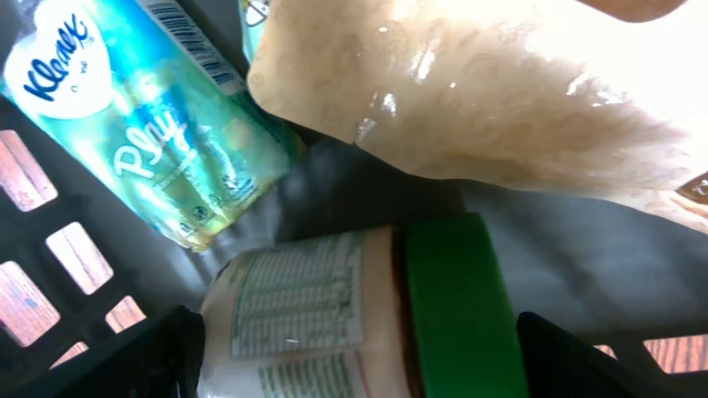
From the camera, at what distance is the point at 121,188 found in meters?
0.107

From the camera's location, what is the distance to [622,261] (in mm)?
128

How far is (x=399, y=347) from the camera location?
3.25 inches

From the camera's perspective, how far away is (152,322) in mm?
82

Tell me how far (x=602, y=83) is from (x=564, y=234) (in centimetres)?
7.8

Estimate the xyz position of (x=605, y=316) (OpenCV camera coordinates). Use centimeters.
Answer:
(9.6, 4.5, 13.7)

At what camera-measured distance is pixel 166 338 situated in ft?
0.272

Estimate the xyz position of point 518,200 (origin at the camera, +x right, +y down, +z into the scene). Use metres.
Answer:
(0.056, 0.000, 0.124)

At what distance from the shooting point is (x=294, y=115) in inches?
3.22

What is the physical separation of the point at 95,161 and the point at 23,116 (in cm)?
3.5

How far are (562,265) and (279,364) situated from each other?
107 millimetres

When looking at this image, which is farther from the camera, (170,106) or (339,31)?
(170,106)

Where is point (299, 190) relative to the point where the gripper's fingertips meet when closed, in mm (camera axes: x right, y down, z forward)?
(-20, -37, 38)

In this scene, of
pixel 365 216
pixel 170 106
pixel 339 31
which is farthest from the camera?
pixel 365 216

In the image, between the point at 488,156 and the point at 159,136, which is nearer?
the point at 488,156

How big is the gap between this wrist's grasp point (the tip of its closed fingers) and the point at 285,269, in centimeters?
2.4

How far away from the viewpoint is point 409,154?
81 mm

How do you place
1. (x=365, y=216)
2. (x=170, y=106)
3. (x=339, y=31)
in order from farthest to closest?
(x=365, y=216) > (x=170, y=106) > (x=339, y=31)

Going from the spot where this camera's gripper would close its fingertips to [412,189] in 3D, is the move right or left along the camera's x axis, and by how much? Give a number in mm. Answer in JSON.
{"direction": "right", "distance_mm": 21}

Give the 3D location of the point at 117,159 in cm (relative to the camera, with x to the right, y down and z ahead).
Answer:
(-7.0, -1.2, 10.4)

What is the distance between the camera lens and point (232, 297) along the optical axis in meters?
0.098

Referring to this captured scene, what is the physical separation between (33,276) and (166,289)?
4.7 centimetres

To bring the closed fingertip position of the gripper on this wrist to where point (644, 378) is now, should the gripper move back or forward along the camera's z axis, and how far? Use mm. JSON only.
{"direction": "back", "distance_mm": 34}

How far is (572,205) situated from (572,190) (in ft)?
0.149

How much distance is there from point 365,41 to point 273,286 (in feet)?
0.214

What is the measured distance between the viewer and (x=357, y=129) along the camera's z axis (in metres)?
0.082

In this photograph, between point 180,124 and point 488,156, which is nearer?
point 488,156
